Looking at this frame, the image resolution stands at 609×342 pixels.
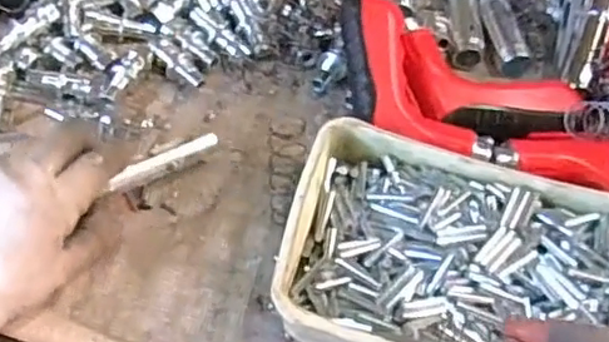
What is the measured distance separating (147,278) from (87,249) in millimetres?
37

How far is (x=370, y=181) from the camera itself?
437mm

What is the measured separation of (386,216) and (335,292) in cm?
5.7

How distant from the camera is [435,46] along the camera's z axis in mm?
498

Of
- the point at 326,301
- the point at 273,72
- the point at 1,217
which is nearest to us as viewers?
the point at 1,217

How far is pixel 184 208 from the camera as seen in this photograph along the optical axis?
17.07 inches

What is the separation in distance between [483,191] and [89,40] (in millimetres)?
282

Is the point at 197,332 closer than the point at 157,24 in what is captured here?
Yes

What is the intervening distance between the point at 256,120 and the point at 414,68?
11.3cm

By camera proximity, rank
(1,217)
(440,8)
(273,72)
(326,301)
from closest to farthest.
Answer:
(1,217)
(326,301)
(273,72)
(440,8)

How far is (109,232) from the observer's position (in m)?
0.401

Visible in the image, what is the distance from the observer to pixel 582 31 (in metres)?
0.519

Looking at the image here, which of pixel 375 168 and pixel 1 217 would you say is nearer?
pixel 1 217

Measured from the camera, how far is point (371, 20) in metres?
0.465

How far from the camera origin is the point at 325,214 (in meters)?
0.414

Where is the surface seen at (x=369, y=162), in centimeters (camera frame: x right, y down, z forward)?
(3.9, -0.6, 44.6)

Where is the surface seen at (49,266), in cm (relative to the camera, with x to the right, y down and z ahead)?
(-13.0, 4.8, 35.4)

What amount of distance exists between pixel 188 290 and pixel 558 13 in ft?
1.185

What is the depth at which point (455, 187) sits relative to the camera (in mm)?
430

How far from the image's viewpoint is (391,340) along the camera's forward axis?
37.1 centimetres

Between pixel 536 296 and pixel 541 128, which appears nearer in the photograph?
pixel 536 296

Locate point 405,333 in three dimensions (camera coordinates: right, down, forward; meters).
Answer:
(0.051, 0.083, 0.375)

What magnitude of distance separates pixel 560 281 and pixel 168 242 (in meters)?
0.221
